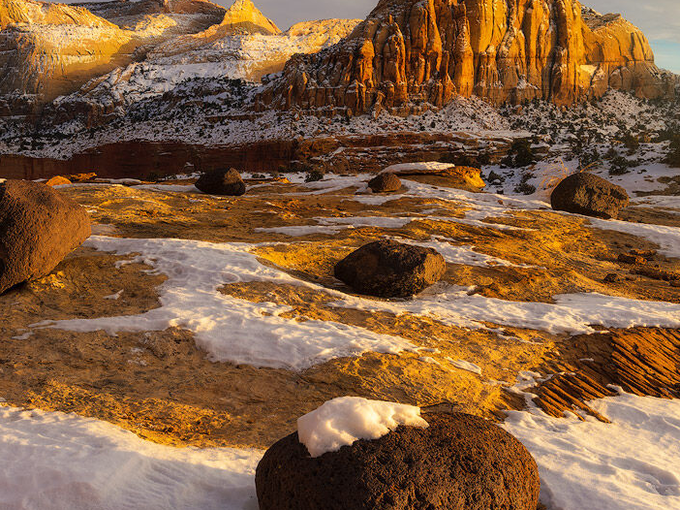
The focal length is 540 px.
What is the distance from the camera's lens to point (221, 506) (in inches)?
191

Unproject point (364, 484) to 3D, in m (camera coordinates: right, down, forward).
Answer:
(0.16, 1.70, 4.05)

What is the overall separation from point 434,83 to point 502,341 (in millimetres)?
76298

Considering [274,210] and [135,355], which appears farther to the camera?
[274,210]

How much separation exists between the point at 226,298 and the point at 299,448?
6423 millimetres

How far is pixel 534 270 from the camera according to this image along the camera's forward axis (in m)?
14.7

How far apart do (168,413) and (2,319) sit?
4.40 meters

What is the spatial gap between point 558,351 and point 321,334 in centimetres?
406

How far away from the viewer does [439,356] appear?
898 centimetres

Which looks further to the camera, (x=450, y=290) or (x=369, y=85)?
(x=369, y=85)

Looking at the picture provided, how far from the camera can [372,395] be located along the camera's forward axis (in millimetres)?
7590

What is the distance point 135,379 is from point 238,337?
194 centimetres

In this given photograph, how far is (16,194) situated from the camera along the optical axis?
10.3 metres

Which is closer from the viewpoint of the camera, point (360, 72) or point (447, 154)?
point (447, 154)

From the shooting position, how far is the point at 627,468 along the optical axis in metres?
6.63

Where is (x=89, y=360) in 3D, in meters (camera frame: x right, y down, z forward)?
(-3.86, 1.62, 7.84)

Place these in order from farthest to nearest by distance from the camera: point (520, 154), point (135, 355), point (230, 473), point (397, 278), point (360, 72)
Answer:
point (360, 72) → point (520, 154) → point (397, 278) → point (135, 355) → point (230, 473)

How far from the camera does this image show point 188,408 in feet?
22.5

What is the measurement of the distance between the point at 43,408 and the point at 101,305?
386 centimetres

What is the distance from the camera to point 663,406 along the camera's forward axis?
869 centimetres

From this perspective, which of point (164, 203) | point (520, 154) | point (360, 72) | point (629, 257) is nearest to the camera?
point (629, 257)

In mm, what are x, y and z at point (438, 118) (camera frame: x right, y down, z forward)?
(13008, -18753, 77720)

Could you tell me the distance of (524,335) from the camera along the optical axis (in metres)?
10.3
